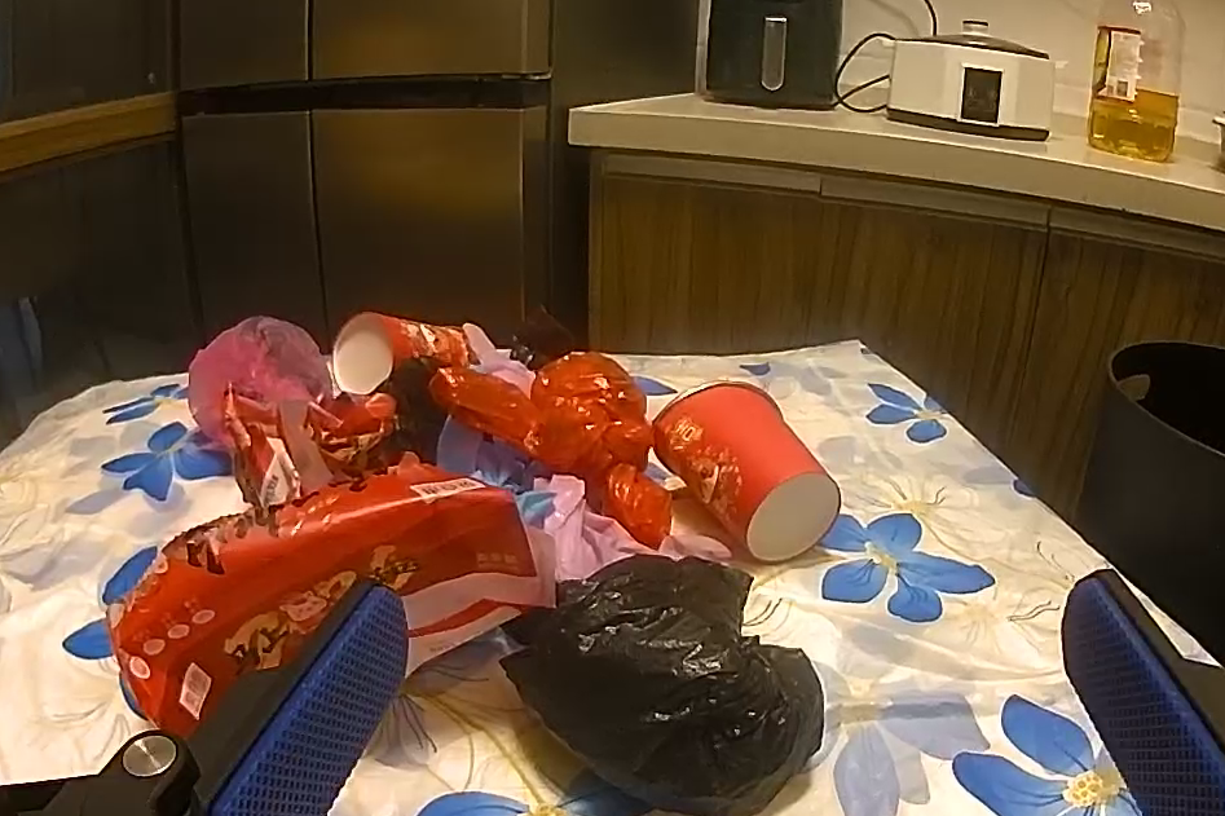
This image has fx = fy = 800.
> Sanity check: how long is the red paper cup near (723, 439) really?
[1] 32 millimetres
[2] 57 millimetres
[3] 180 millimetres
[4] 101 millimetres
4
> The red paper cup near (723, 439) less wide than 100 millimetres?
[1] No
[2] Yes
2
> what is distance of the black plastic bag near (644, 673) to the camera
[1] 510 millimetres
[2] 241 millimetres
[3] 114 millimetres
2
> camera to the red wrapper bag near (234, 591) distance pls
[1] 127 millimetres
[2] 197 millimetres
2
